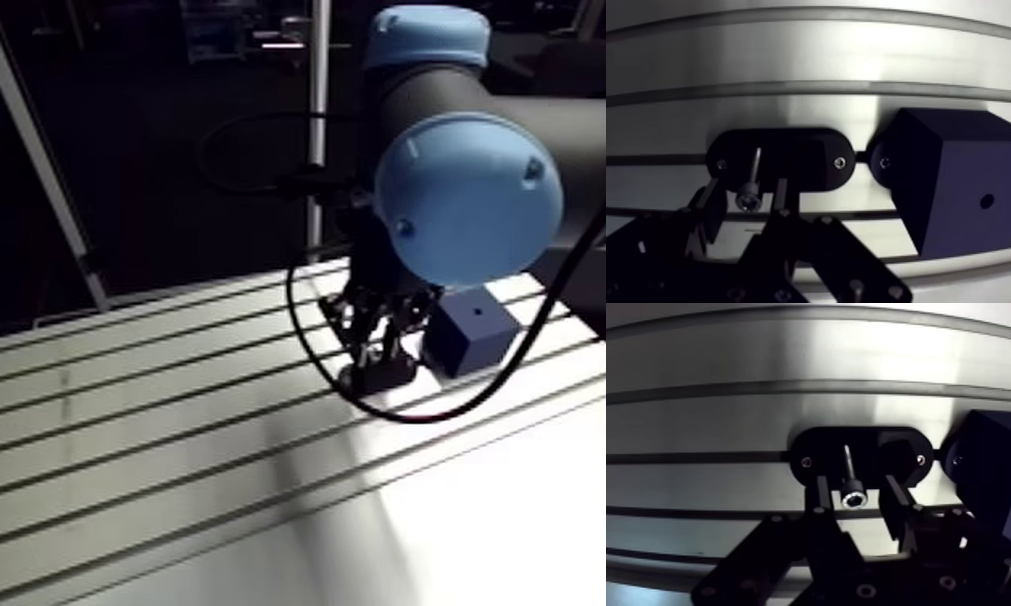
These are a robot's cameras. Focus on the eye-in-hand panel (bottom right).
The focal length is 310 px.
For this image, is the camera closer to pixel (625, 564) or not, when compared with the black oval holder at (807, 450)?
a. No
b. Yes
a. No

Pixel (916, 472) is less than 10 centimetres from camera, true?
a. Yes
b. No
b. No

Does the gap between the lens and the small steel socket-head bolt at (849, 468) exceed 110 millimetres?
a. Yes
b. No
a. Yes

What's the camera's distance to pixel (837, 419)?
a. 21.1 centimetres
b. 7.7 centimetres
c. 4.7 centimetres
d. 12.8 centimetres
a. 21.1 centimetres

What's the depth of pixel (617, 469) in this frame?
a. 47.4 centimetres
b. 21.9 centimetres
b. 21.9 centimetres

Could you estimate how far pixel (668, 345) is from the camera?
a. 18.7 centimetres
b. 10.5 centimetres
a. 18.7 centimetres

